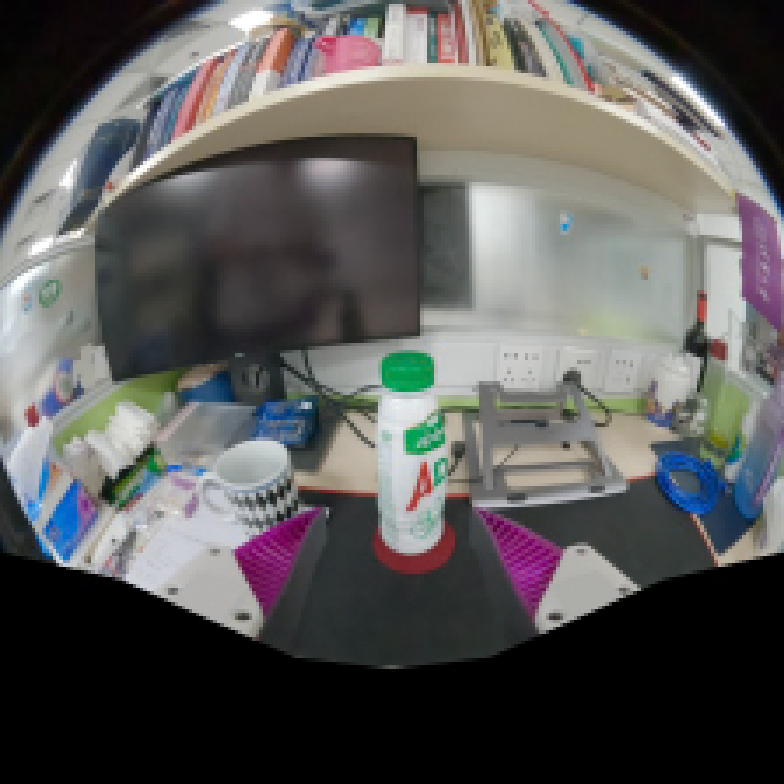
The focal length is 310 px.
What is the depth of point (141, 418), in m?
0.370
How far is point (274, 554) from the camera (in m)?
0.098
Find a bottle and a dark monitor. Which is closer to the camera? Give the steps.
Bottle: at (411, 435), depth ≈ 22.4 cm
Dark monitor: at (302, 243), depth ≈ 37.9 cm
Depths: 22.4 < 37.9
Closer to the camera: bottle
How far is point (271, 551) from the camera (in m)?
0.099
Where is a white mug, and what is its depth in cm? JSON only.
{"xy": [236, 470], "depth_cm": 28.7}
